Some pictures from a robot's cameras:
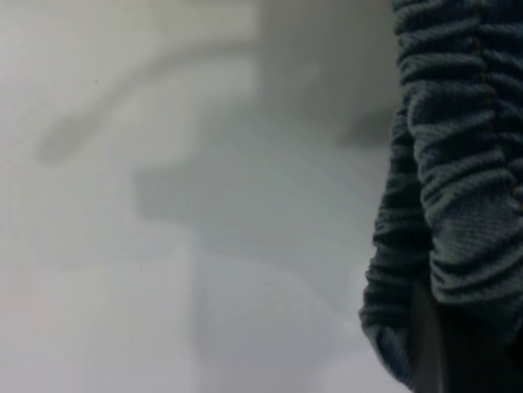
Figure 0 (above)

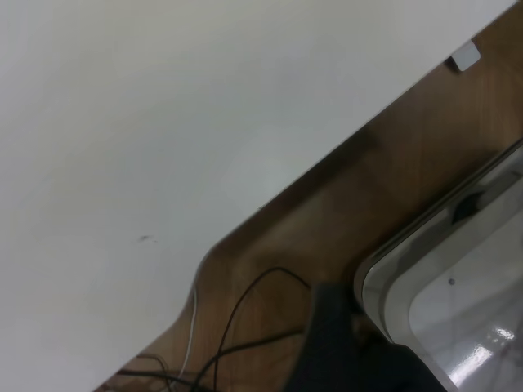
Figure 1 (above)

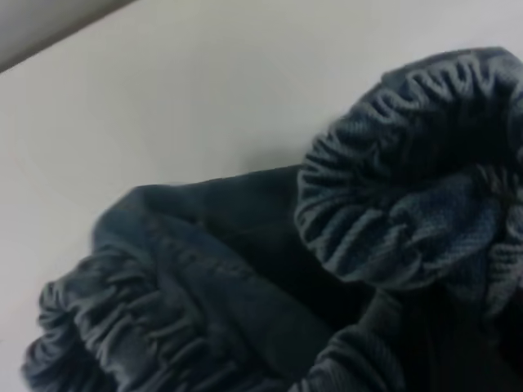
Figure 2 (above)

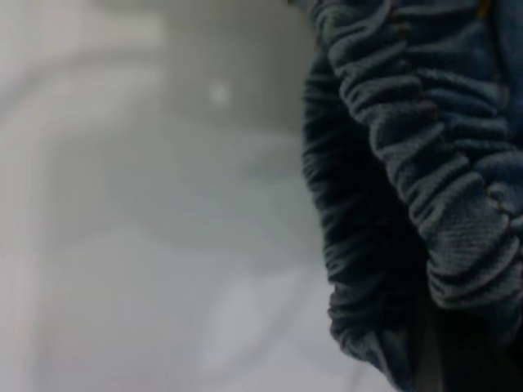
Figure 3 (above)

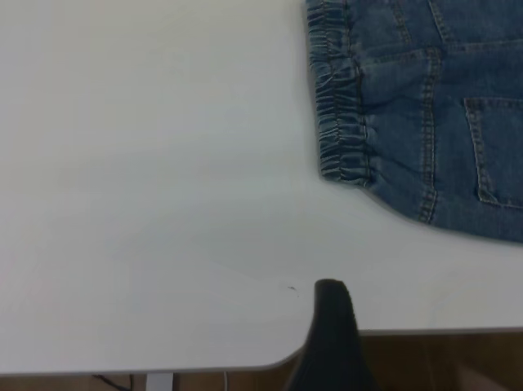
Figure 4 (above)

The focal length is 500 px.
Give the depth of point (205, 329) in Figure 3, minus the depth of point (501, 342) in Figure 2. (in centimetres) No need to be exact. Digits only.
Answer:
19
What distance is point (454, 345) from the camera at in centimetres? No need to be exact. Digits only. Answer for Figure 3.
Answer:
9
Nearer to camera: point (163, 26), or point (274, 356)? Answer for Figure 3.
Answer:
point (163, 26)
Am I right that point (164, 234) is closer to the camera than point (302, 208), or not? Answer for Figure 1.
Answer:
yes
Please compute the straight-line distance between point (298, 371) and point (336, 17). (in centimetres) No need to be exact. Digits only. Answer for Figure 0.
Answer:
20
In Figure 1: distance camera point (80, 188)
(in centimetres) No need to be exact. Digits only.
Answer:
37
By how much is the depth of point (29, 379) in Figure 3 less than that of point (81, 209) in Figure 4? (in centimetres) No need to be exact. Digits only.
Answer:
19
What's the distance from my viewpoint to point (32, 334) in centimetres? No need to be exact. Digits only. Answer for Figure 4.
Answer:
41
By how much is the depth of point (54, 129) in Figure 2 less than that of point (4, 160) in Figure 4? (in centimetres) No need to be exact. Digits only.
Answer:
7
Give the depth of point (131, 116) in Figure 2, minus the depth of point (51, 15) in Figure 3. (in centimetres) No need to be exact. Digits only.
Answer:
18
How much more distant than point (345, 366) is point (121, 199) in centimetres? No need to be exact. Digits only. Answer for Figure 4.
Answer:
38
